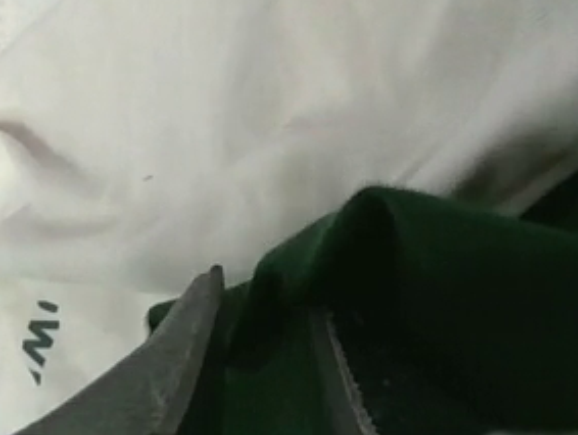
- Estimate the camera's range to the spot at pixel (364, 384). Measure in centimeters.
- Approx. 9.4 centimeters
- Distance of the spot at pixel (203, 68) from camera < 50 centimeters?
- Yes
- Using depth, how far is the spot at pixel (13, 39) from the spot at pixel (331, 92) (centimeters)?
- Approx. 25.4 centimeters
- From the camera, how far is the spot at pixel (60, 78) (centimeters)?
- Approx. 33.7 centimeters
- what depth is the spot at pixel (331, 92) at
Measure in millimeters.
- Approx. 194 millimeters
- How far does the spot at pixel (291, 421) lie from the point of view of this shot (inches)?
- Approx. 5.7 inches
